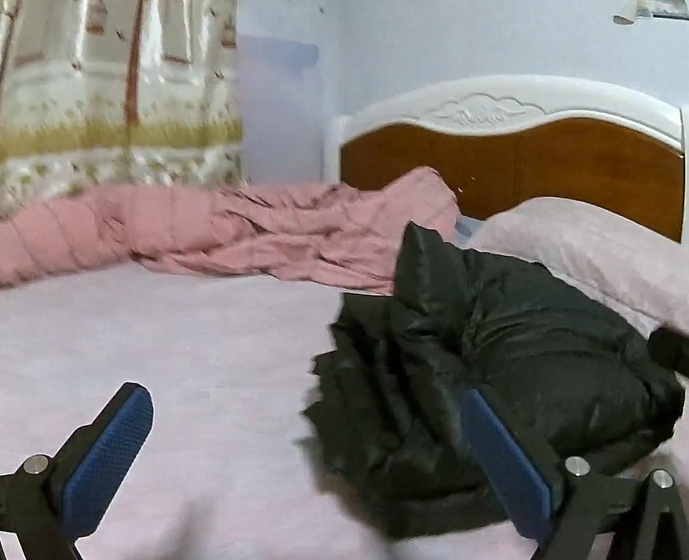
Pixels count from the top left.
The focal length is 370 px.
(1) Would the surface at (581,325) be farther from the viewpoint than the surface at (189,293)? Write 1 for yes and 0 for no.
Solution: 0
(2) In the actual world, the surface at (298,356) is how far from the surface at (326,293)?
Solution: 0.234 m
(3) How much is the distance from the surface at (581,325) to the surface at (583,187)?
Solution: 0.758 m
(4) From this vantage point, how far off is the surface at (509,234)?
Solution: 0.599 m
